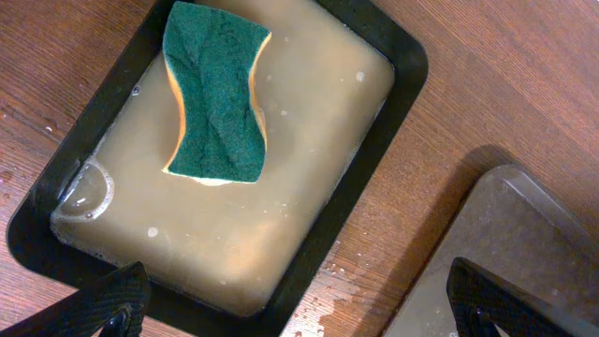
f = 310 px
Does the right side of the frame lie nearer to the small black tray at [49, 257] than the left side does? no
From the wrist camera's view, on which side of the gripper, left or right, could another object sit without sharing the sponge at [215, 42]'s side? right
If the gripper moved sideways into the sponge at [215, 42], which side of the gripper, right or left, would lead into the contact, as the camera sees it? left
